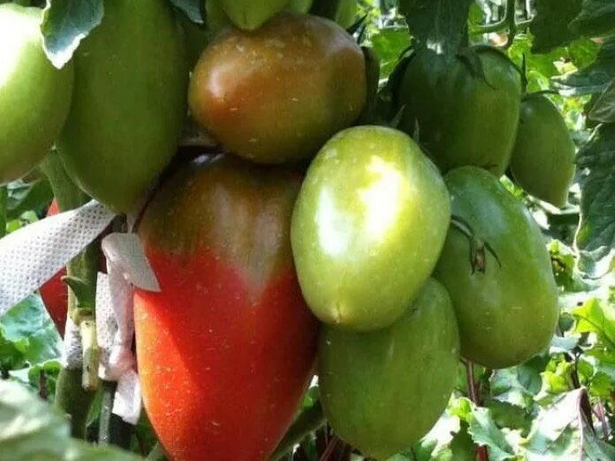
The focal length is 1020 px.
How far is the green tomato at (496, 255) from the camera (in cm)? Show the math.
Edge pixels: (456, 167), (521, 363)
Real size ≈ 9.9 cm
Apparent size = √((521 − 456)² + (363 − 167)²) = 206 px
Distance = focal length × real size / apparent size = 1020 × 9.9 / 206 = 49.0 cm
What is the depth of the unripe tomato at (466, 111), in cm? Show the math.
Edge pixels: (493, 48), (493, 174)
Real size ≈ 6.6 cm
Apparent size = 174 − 48 = 126 px
Distance = focal length × real size / apparent size = 1020 × 6.6 / 126 = 53.4 cm
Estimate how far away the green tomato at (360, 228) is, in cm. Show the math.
Edge pixels: (370, 125), (370, 331)
Real size ≈ 8.9 cm
Apparent size = 331 − 125 = 206 px
Distance = focal length × real size / apparent size = 1020 × 8.9 / 206 = 44.1 cm
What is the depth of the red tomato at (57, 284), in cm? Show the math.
Edge pixels: (49, 206), (62, 338)
Real size ≈ 10.6 cm
Apparent size = √((62 − 49)² + (338 − 206)²) = 133 px
Distance = focal length × real size / apparent size = 1020 × 10.6 / 133 = 81.3 cm
